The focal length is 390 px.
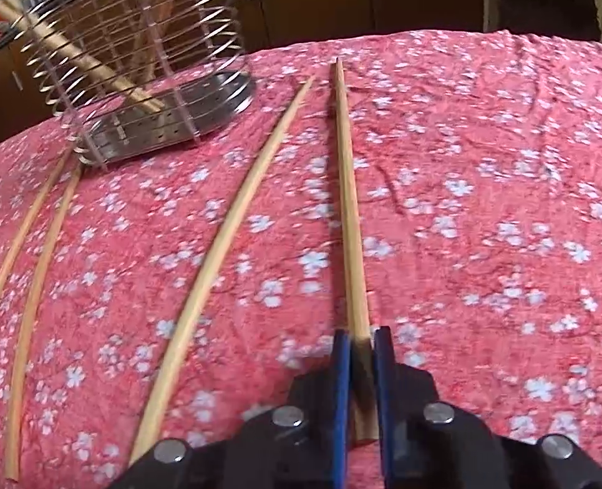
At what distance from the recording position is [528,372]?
4.18 inches

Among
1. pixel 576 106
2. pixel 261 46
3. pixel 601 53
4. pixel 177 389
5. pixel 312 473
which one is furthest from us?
pixel 261 46

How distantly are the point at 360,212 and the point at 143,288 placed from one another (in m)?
0.105

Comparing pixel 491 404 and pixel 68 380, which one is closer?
pixel 491 404

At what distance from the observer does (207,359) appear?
137 mm

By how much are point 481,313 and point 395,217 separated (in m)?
0.057

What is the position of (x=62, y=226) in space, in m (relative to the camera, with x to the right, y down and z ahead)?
(-0.159, -0.012, 0.217)

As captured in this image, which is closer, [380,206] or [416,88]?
[380,206]

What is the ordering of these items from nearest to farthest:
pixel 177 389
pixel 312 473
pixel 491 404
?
pixel 312 473 < pixel 491 404 < pixel 177 389

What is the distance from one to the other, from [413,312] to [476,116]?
138mm

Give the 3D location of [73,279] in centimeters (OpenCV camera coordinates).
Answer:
(-12.5, 1.8, 18.2)

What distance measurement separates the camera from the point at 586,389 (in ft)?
0.313

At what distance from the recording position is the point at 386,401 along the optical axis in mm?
83

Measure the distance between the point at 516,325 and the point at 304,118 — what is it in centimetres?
17.2

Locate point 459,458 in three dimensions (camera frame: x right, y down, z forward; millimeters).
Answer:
(28, 41, 60)

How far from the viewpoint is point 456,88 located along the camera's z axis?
0.225 m

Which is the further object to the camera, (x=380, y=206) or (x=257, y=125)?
(x=257, y=125)

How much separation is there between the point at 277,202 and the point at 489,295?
105 mm

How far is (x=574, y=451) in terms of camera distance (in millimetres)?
54

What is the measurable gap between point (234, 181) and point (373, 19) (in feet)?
4.095

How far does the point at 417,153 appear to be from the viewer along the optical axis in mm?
188

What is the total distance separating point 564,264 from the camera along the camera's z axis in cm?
12.8

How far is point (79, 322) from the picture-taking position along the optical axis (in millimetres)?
162
